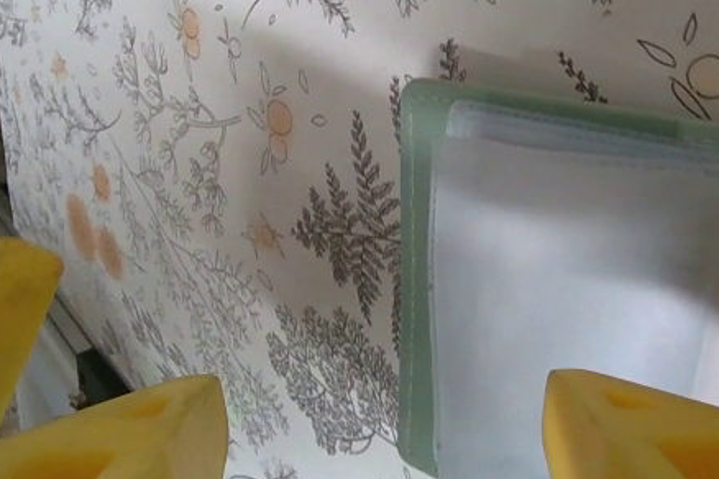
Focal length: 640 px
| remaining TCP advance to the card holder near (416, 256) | 5.9 cm. |
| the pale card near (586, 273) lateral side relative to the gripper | Right. |
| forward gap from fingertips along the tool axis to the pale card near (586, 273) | 2.7 cm. |
